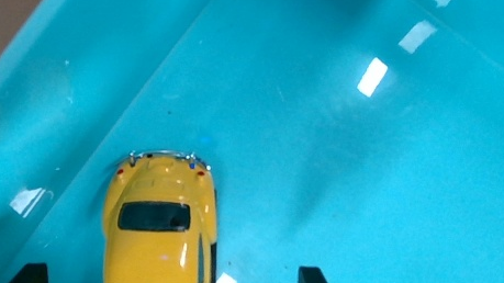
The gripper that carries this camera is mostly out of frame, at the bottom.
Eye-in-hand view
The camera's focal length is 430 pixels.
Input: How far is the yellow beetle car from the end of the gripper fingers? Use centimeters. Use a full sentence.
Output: Right now, the yellow beetle car is 3.1 centimetres from the gripper tips.
